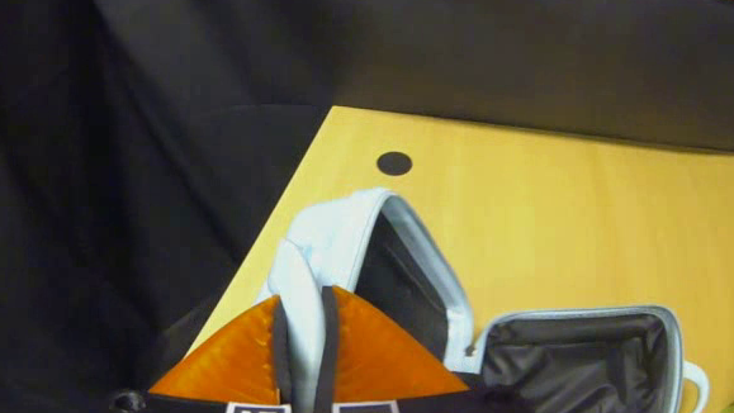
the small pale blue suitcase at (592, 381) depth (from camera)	0.35 m
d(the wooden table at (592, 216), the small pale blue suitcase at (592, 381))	0.28 m
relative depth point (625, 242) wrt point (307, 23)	-0.08 m
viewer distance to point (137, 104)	0.65 m
